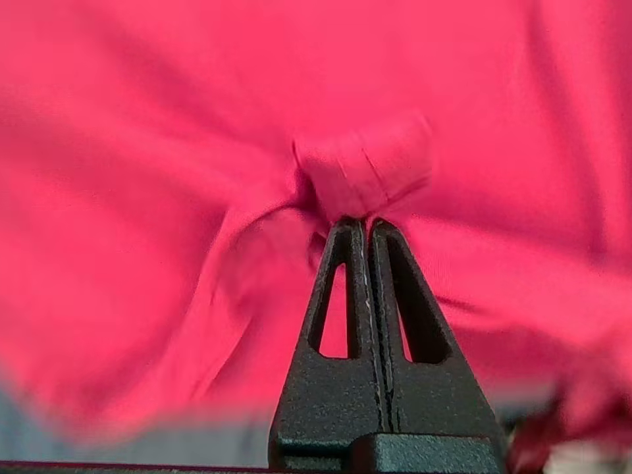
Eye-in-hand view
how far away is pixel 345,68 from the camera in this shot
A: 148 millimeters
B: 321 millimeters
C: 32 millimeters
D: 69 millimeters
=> A: 148 millimeters
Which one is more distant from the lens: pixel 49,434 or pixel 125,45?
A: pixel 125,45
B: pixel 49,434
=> B: pixel 49,434
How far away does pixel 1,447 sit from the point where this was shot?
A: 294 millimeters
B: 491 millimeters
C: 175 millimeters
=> C: 175 millimeters
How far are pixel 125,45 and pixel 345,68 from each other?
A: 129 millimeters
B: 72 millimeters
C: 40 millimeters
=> B: 72 millimeters
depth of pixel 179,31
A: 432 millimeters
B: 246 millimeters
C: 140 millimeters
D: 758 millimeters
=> C: 140 millimeters
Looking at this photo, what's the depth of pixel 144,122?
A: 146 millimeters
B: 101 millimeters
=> A: 146 millimeters
